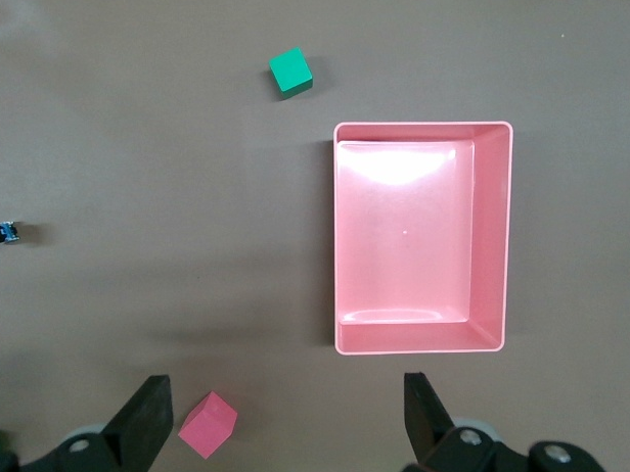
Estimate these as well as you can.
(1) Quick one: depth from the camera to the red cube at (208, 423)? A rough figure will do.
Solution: Approximately 0.61 metres.
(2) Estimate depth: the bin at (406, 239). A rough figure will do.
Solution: Approximately 0.64 metres.
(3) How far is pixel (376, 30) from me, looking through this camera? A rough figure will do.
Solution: Approximately 0.61 metres.
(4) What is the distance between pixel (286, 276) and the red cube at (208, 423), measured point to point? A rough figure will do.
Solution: Approximately 0.26 metres.
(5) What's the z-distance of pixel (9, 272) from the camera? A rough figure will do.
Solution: Approximately 0.64 metres.
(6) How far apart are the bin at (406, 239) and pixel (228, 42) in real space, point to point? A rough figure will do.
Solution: Approximately 0.42 metres.
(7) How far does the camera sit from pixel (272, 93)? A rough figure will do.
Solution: Approximately 0.62 metres.
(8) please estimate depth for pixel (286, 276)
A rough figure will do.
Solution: Approximately 0.65 metres.
